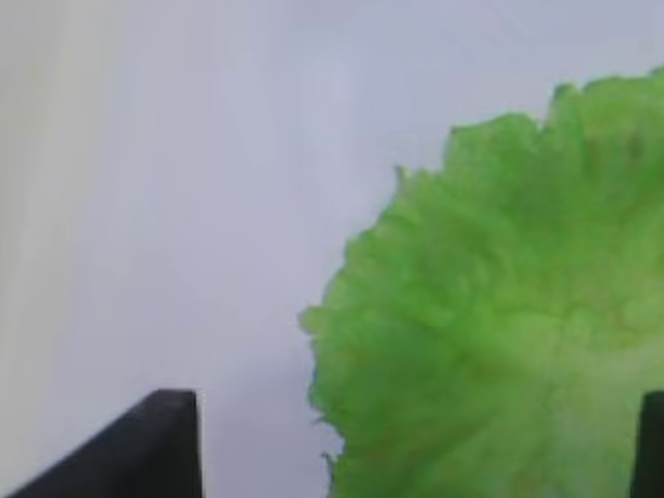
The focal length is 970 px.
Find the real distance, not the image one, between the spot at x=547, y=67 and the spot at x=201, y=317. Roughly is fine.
102 mm
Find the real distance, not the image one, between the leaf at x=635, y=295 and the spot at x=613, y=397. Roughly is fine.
17 mm
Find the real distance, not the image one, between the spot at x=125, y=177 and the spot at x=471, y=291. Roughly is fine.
116 mm
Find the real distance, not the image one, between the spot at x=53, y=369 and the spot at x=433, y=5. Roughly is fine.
140 mm
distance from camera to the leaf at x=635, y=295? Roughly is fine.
158 mm
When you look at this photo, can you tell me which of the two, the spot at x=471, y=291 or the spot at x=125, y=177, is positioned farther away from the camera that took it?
The spot at x=125, y=177
